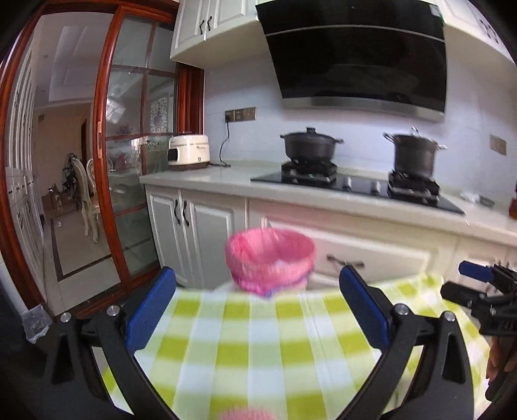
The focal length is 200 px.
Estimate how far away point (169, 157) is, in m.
1.149
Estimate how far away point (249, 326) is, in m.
0.351
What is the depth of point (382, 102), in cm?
72.5
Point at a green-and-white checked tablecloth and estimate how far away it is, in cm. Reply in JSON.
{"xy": [258, 339], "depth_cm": 32.1}
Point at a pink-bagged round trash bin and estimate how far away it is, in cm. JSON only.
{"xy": [270, 258], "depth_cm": 66.7}
